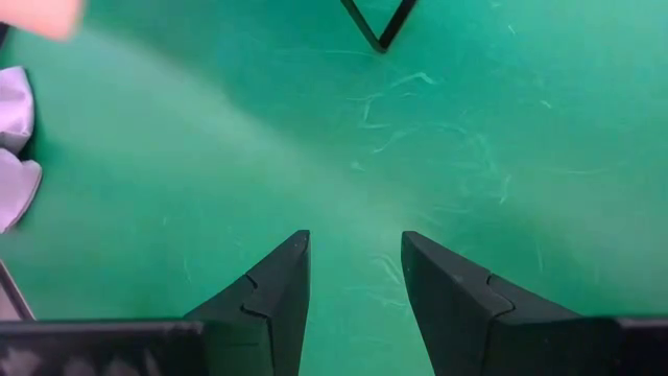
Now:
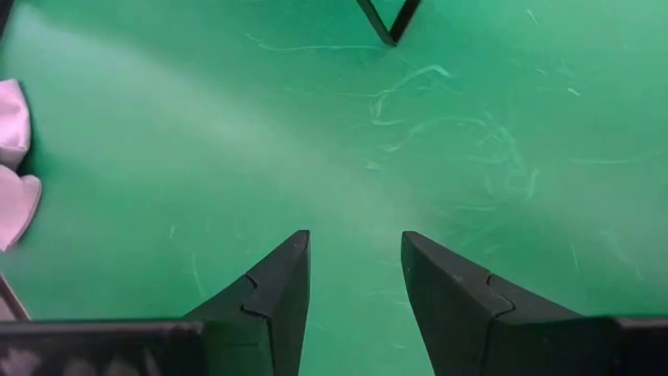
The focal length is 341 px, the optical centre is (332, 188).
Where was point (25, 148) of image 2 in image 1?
[28, 134]
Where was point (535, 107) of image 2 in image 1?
[511, 117]
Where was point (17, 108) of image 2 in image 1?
[21, 94]
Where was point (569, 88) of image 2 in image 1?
[543, 100]
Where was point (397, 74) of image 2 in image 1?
[385, 80]
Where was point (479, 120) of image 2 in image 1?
[459, 127]
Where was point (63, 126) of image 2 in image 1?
[65, 116]
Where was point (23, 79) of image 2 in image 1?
[29, 67]
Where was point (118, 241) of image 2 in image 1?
[114, 229]
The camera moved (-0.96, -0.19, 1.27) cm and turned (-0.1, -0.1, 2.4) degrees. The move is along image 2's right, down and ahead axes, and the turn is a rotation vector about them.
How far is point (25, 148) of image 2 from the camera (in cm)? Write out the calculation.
In image 1: (28, 134)
Lens distortion: small
Corrected for the turn = (28, 134) rotated by (0.1, 0.1, -2.4) degrees = (27, 146)
Shift in x = 27 - 25 = 2 px, too small to triangulate
Estimated depth ≈ 44.6 cm
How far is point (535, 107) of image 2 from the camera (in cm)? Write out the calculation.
In image 1: (511, 117)
Lens distortion: small
Corrected for the turn = (511, 117) rotated by (0.1, 0.1, -2.4) degrees = (509, 109)
Shift in x = 509 - 535 = -26 px
Pixels from centre = 509 - 332 = 177 px
Depth = (focal length * move right - pixels from centre * move ahead) / shift = (341 * (-0.96) - 177 * 1.27) / (-26) = (-327.36 - 224.79) / (-26) = -552.15 / (-26) = 21.2 cm
